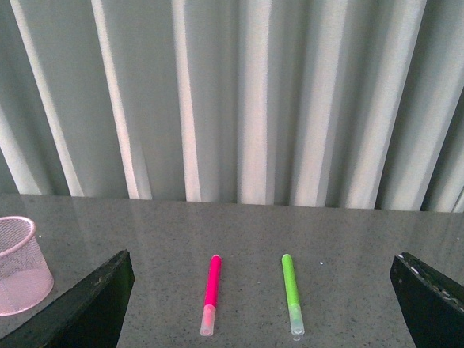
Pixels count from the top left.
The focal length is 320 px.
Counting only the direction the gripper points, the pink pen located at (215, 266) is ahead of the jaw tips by 10.9 inches.
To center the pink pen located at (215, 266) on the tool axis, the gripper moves 1.2 inches left and 10.4 inches down.
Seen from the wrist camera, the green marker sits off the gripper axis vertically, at 10.4 inches down.
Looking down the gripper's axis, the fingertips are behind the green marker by 9.3 inches.
